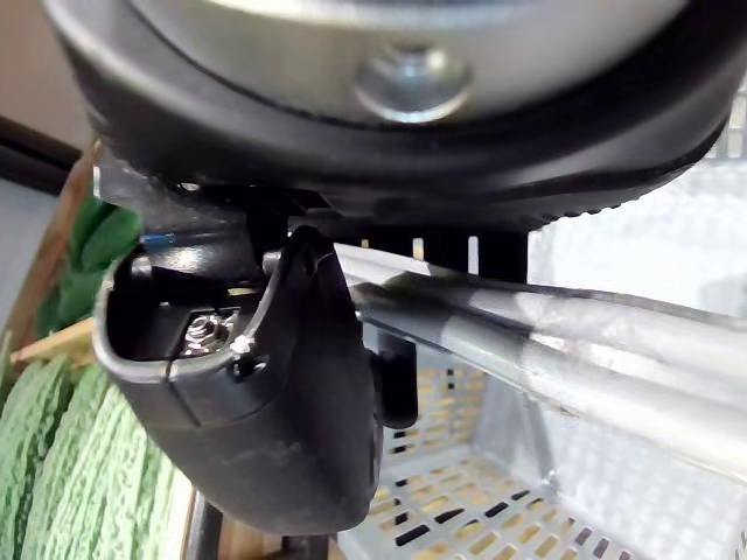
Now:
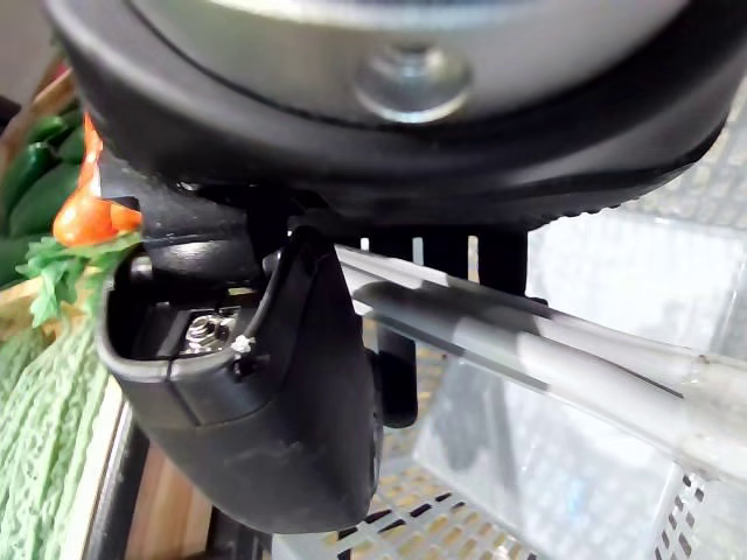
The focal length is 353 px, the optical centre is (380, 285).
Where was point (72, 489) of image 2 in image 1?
[165, 494]
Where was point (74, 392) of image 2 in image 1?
hidden
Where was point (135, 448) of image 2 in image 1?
hidden
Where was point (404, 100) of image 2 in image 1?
on the gripper
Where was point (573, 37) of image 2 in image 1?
on the gripper
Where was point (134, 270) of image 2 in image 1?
on the gripper
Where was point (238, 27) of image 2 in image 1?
on the gripper
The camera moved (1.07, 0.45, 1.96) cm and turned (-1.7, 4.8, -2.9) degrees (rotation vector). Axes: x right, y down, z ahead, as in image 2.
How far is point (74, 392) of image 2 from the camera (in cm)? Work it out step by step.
Same point in image 1: hidden, so can't triangulate
Depth by eye: about 21.5 cm
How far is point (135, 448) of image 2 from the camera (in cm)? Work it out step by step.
Same point in image 1: hidden, so can't triangulate
Depth by eye: about 17.5 cm
